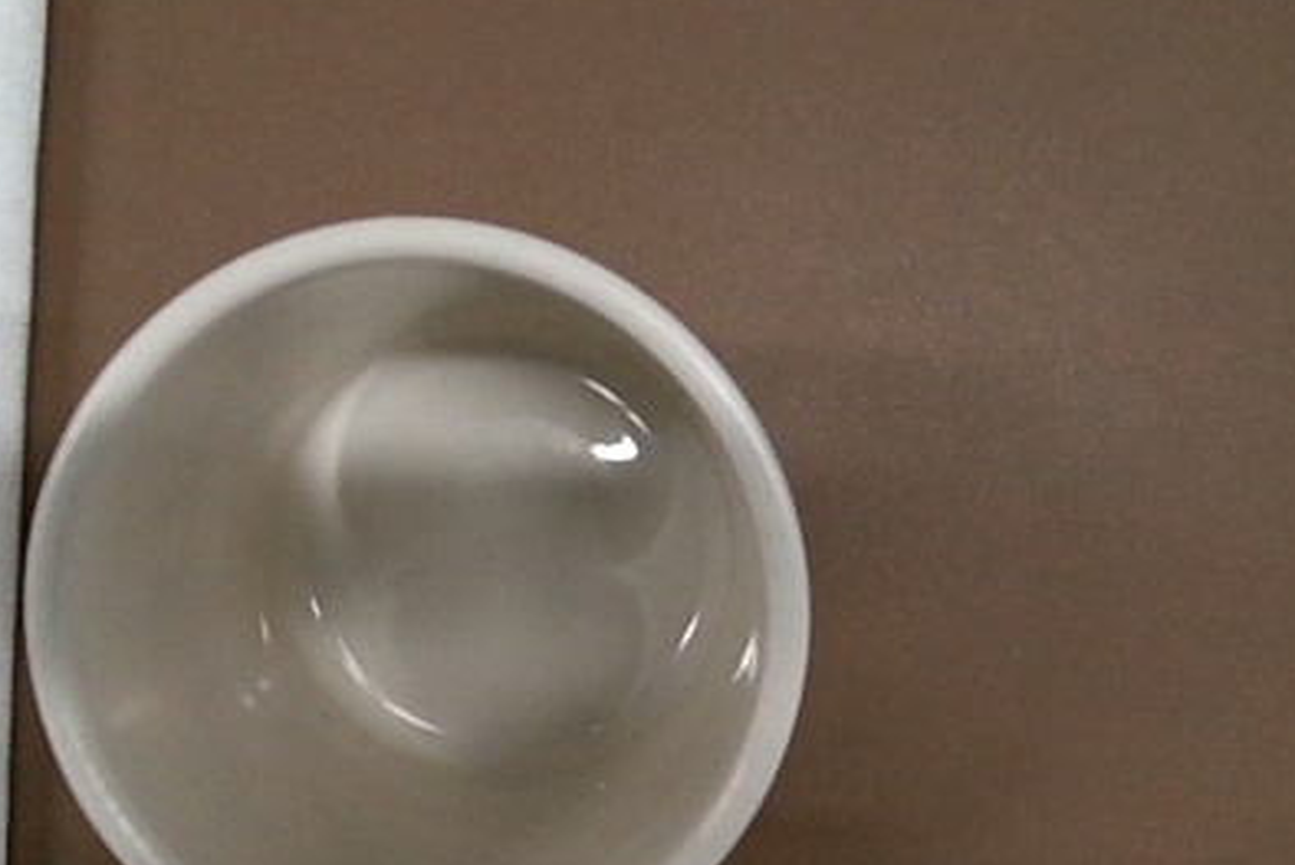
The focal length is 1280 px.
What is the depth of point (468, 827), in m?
0.216
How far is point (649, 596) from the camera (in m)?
0.236
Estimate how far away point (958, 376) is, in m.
0.234
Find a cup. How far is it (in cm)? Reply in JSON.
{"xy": [419, 587], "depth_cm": 23.8}
